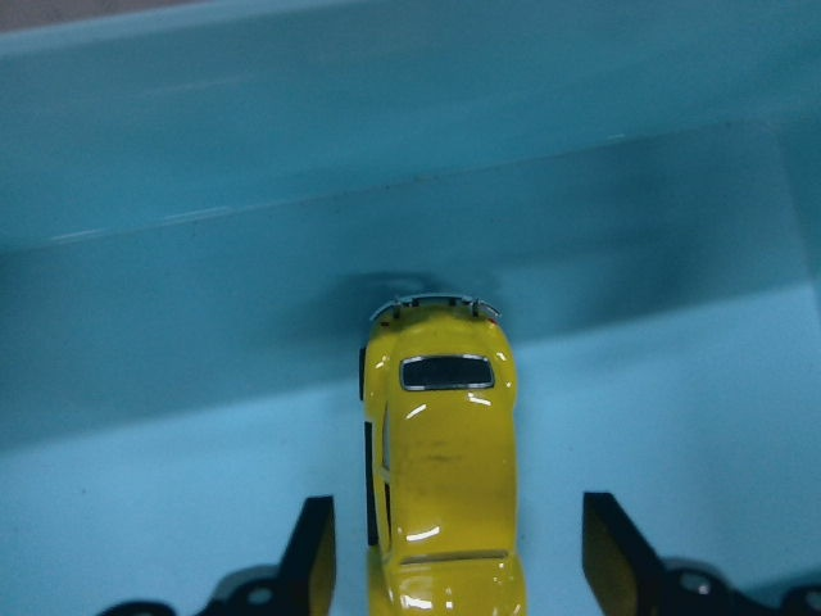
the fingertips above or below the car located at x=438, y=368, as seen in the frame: Below.
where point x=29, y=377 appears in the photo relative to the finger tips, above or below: Above.
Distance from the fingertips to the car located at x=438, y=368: 41 mm.
